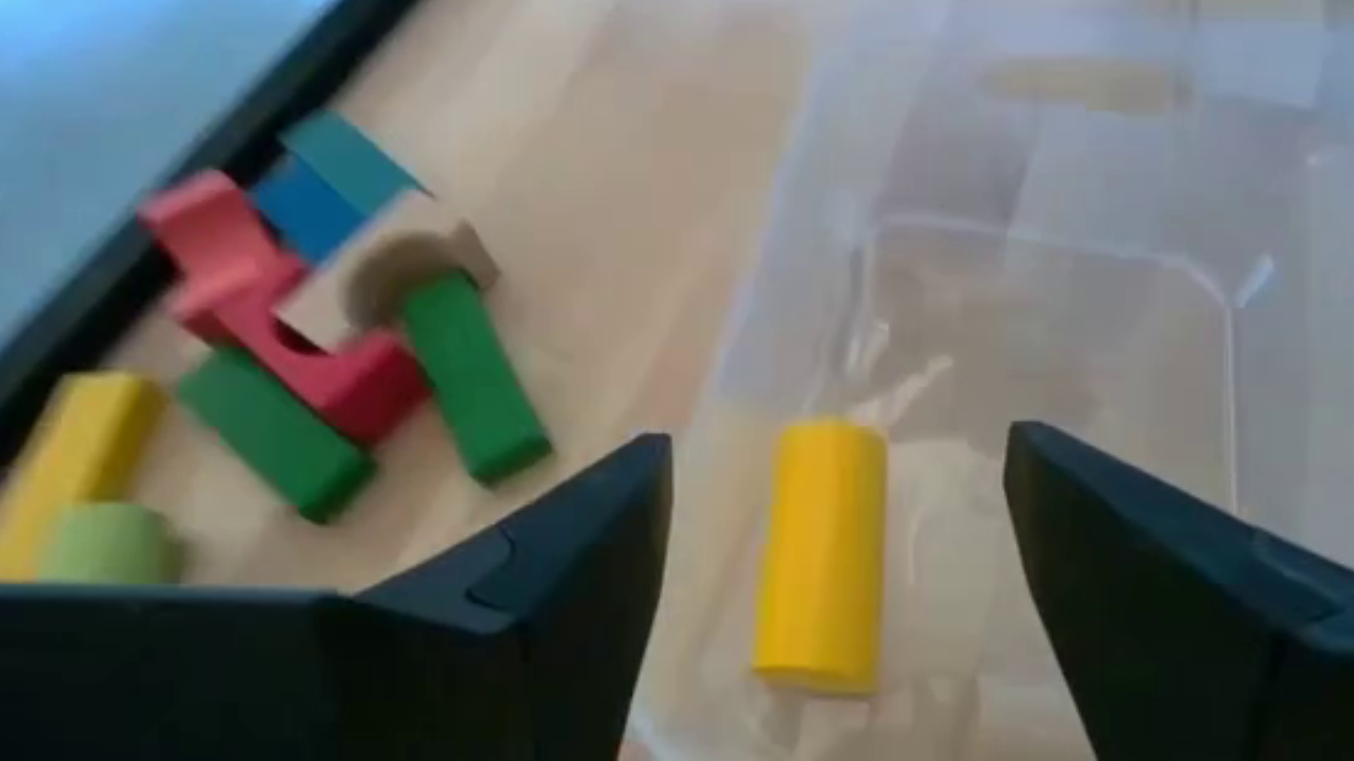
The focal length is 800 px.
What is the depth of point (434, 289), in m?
0.268
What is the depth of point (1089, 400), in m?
0.236
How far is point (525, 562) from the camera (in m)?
0.065
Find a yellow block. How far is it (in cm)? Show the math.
Position in the image: (821, 552)
Edges: (813, 689), (831, 419)
Size in the image = sqrt((831 - 813)^2 + (689 - 419)^2) = 271 px
Actual size ≈ 6.4 cm
Distance from the camera = focal length * actual size / size in the image = 800 * 6.4 / 271 = 18.9 cm
